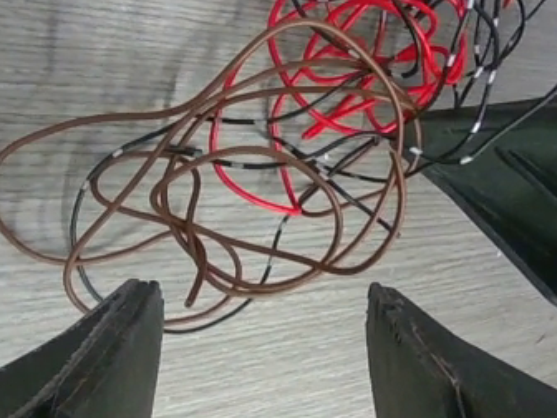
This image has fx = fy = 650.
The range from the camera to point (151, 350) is 13 centimetres.
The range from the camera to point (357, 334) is 27 centimetres.
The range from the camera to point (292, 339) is 25 centimetres.
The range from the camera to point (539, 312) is 35 centimetres.
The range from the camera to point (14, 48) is 16 centimetres.
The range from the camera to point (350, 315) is 27 centimetres.
